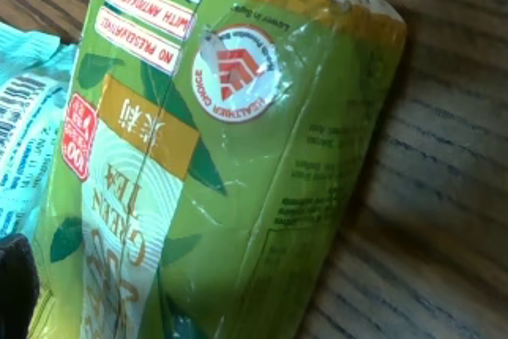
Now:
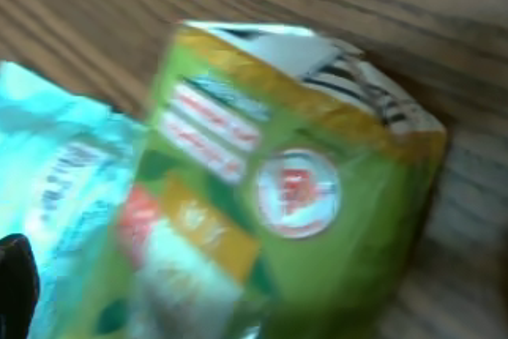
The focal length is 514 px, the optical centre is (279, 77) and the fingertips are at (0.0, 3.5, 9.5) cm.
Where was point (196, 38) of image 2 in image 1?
out of view
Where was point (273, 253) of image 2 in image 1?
[213, 140]
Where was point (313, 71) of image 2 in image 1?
out of view
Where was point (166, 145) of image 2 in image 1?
[101, 46]
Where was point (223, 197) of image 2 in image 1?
[159, 89]
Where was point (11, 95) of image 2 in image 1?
out of view
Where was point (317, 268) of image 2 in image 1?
[260, 149]
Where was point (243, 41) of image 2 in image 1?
out of view
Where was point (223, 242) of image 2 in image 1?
[161, 136]
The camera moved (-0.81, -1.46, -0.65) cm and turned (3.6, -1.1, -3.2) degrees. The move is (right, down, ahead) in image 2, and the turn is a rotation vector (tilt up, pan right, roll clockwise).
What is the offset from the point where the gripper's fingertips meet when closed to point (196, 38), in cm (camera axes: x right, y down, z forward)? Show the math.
Match in image 1: out of view, so can't triangulate
Depth by eye ≈ 10.3 cm
Right of the camera = (x - centre x) × depth / focal length = (196 - 279) × 10.3 / 514 = -1.7 cm
Down from the camera = (y - centre y) × depth / focal length = (38 - 77) × 10.3 / 514 = -0.8 cm
Offset = (right, down, depth) - fingertips = (-1.7, -0.8, 10.3) - (0.0, 3.5, 9.5) = (-1.7, -4.3, 0.8) cm
Between the fingers? no
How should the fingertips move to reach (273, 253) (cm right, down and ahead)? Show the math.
Match in image 1: (213, 140)
Lens distortion: small
Without the rotation = (213, 140) rotated by (-3.6, 1.1, 3.2) degrees = (218, 169)
Shift in y = 169 - 253 = -84 px
Pixels from centre = 169 - 77 = 92 px
Depth = (focal length × move down - pixels from centre × move ahead) / shift = (514 × (-1.46) - 92 × (-0.65)) / (-84) = (-750.44 - (-59.8)) / (-84) = -690.64 / (-84) = 8.2 cm
Right of the camera = (x - centre x) × depth / focal length = (273 - 279) × 8.2 / 514 = -0.1 cm
Down from the camera = (y - centre y) × depth / focal length = (253 - 77) × 8.2 / 514 = 2.8 cm
Offset = (right, down, depth) - fingertips = (-0.1, 2.8, 8.2) - (0.0, 3.5, 9.5) = (-0.1, -0.7, -1.3) cm
Between the fingers? maybe
